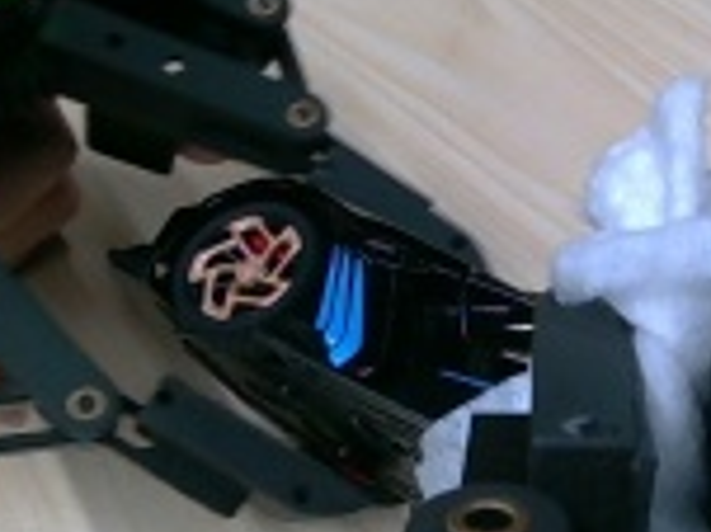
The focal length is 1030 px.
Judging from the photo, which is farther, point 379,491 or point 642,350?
point 379,491

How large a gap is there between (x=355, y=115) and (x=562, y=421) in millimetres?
199

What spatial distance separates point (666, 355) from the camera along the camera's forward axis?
0.292 ft

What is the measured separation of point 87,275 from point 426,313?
11.9 cm

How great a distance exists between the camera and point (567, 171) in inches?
9.14

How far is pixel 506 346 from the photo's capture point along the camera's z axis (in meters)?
0.154

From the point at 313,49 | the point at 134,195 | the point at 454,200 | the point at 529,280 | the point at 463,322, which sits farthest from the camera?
the point at 313,49

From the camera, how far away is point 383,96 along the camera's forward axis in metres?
0.268

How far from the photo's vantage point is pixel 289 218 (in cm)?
17.4

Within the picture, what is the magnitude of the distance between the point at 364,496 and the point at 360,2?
0.169 metres

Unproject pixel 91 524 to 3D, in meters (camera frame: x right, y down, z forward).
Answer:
(-0.049, 0.050, 0.208)

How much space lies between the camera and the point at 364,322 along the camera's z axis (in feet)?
0.531

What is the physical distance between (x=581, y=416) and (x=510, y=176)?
0.166 metres

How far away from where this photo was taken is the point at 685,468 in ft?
0.278

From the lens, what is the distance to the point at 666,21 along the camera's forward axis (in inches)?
10.10

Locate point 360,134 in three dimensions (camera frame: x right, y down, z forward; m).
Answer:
(0.002, -0.033, 0.261)

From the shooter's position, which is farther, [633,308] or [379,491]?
[379,491]

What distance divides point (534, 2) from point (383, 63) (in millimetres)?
45

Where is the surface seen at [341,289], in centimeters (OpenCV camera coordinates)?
(-0.2, 0.4, 16.5)

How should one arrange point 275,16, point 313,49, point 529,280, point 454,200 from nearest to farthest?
point 275,16
point 529,280
point 454,200
point 313,49

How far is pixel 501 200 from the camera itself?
0.762 ft

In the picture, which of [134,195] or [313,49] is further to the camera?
[313,49]
